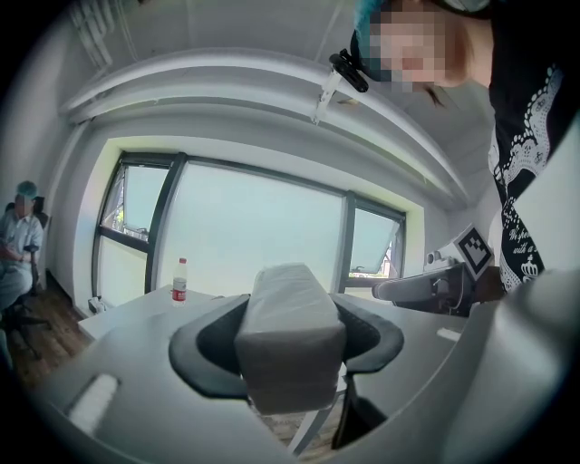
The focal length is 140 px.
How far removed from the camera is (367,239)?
5.101 ft

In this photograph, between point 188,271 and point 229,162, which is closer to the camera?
point 188,271

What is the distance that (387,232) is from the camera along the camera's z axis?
1621 mm

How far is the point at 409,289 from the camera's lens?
0.455 feet

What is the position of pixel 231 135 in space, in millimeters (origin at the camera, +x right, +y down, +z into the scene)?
(-420, -683, 825)

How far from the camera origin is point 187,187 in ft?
3.44

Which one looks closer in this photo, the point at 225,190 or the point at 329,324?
the point at 329,324

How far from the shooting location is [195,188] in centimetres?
106.9

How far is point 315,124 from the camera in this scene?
0.82 meters

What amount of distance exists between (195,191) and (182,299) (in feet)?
3.15

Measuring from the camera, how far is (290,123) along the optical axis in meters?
0.88

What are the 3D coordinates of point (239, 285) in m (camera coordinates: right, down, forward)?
(-0.424, 0.472, 1.070)

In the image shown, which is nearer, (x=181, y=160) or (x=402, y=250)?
(x=181, y=160)

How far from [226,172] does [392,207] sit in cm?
189.6

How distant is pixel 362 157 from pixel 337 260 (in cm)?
99.1

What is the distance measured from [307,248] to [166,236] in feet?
4.19

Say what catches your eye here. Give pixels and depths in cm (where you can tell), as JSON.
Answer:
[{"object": "white packet", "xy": [285, 312]}, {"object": "red label", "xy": [179, 294], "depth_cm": 46.6}]

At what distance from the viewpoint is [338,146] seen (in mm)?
1010
